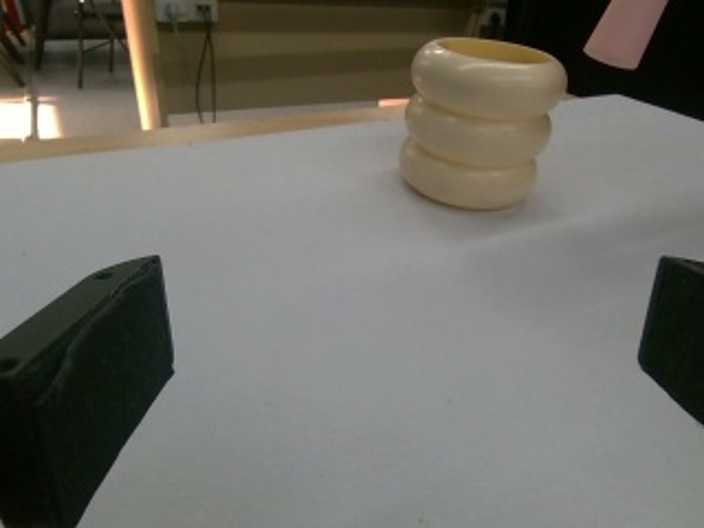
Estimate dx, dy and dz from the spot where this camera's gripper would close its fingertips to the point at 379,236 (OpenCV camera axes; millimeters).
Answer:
(7, -19, 190)

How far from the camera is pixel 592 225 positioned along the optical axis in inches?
13.30

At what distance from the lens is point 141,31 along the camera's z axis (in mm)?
1424

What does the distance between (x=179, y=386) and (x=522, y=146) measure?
251mm

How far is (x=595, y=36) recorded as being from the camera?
277mm

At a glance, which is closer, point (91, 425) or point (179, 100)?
point (91, 425)

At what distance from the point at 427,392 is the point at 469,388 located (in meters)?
0.019

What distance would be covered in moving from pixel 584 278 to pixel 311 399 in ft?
0.599

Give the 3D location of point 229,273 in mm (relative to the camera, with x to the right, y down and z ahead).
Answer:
(-66, 5, 257)

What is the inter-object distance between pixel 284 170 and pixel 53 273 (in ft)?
0.595

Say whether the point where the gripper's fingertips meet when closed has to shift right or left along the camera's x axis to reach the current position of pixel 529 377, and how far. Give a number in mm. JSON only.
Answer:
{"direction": "right", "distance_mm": 69}

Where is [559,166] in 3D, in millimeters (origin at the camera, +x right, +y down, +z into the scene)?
(186, -88, 425)

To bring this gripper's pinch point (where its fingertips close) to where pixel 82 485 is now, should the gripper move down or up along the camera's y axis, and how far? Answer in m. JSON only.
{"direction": "down", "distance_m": 0.028}

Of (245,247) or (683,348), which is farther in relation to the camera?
(245,247)

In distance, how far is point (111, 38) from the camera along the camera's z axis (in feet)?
9.434

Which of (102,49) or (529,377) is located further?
(102,49)

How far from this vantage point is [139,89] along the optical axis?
1.713 metres

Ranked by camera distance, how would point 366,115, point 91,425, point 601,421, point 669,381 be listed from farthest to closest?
point 366,115, point 601,421, point 669,381, point 91,425

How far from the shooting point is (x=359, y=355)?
0.215 meters

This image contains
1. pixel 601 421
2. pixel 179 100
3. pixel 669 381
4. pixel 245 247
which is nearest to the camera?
pixel 669 381

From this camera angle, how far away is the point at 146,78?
1.562 metres

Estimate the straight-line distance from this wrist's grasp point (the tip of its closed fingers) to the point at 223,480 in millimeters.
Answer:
103

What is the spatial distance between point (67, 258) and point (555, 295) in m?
0.267

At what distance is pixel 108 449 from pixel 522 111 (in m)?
0.293

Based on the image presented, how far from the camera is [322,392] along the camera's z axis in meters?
0.197

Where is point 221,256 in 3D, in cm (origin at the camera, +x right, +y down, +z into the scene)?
(-7.4, -0.4, 26.9)

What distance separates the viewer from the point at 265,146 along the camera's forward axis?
410 millimetres
